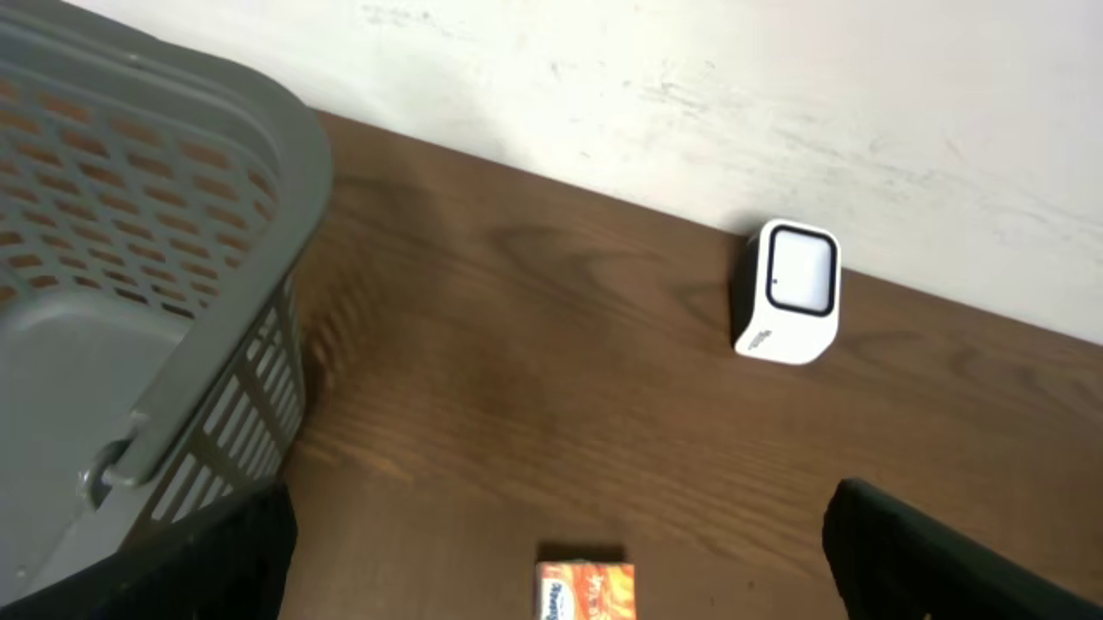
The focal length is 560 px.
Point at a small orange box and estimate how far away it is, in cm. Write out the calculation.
Position in the image: (586, 591)
Edges: (536, 589), (633, 589)
Span in the image = 633 − 536 = 97 px
Real span ≈ 7.2 cm
Depth = focal length × real span ÷ span in the image = 560 × 7.2 ÷ 97 = 41.6 cm
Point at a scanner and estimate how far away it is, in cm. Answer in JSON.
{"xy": [793, 293], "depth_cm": 53.1}
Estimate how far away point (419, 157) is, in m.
0.60
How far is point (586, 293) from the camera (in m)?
0.56
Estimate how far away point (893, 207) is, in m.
0.57
